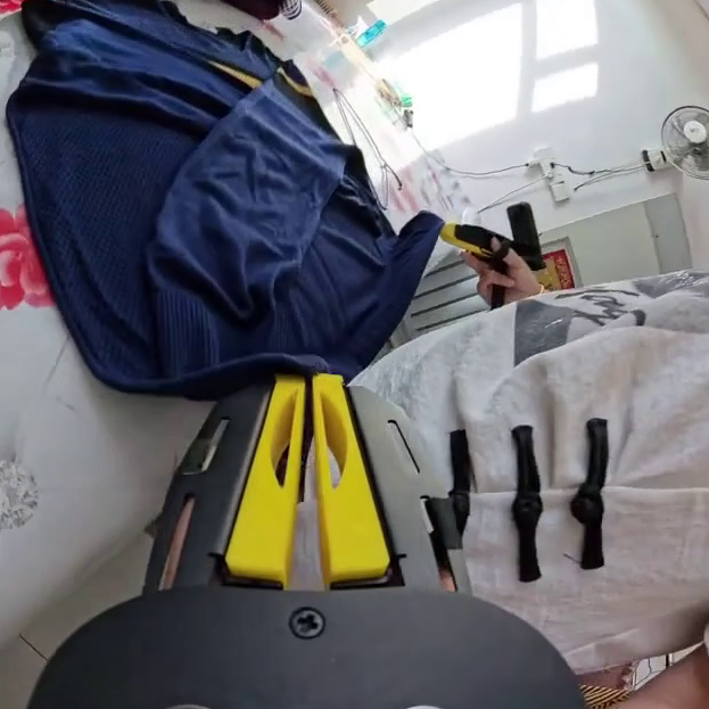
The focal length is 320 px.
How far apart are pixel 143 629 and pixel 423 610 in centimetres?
5.1

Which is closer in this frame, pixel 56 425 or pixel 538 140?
pixel 56 425

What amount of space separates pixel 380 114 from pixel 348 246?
107.8 centimetres

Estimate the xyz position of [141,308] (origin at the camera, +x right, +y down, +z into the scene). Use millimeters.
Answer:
(-136, -31, 176)

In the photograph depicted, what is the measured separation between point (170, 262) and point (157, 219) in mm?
50

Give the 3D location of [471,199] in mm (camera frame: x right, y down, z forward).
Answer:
(753, -968, 1836)

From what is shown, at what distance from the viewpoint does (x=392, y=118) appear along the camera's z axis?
4.215 ft

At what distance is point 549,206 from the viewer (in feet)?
5.398

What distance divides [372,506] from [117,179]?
276mm

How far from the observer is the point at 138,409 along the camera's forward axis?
0.532 feet

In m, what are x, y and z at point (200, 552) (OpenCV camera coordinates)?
(-0.032, 0.043, 0.055)

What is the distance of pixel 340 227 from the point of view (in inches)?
17.36

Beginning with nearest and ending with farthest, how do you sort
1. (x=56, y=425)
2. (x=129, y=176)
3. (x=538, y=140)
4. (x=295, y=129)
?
1. (x=56, y=425)
2. (x=129, y=176)
3. (x=295, y=129)
4. (x=538, y=140)

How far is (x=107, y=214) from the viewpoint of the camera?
0.171m

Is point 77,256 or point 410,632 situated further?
point 77,256

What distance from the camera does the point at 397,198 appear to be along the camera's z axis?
78.7 centimetres

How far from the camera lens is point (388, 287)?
0.511 metres

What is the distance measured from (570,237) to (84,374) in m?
2.237

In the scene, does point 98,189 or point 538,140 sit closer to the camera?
point 98,189

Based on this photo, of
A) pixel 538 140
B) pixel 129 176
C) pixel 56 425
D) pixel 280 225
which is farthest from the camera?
pixel 538 140

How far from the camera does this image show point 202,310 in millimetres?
207

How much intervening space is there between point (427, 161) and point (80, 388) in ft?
6.672

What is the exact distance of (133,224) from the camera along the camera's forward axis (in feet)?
0.616
